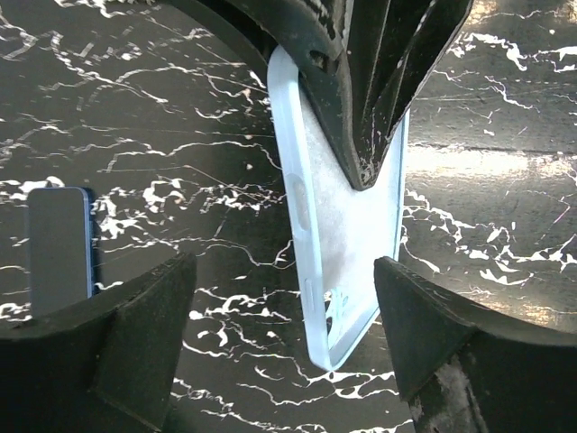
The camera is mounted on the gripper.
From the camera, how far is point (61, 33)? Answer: Around 346 millimeters
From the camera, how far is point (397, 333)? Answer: Around 123 millimeters
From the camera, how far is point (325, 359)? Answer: Around 160 millimeters
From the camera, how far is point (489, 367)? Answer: Around 68 millimeters
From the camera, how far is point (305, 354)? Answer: Around 321 millimeters
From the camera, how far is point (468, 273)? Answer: Around 291 millimeters
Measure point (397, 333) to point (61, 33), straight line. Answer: Around 412 millimeters
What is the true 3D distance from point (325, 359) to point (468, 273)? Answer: Around 187 millimeters
